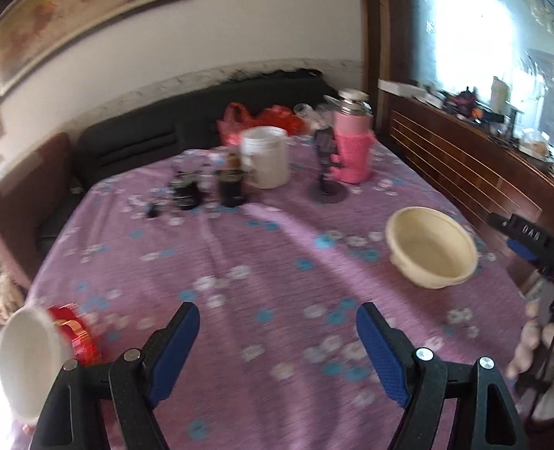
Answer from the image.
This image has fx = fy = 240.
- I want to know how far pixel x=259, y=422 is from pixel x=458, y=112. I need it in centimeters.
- 122.5 centimeters
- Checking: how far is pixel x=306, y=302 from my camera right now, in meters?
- 0.277 meters
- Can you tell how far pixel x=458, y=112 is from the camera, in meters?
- 0.745 meters
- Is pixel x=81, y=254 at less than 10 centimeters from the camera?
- no
